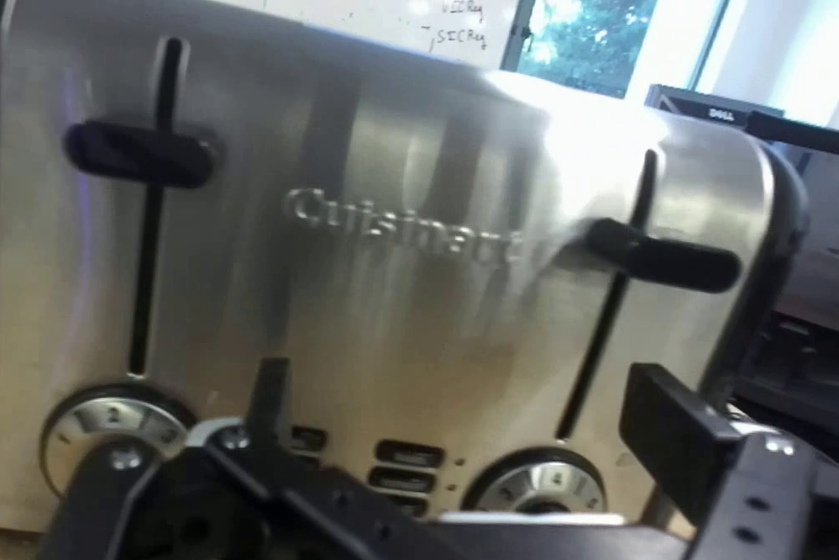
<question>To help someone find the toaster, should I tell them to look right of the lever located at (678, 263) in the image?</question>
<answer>No</answer>
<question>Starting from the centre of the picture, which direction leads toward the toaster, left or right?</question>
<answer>Left</answer>
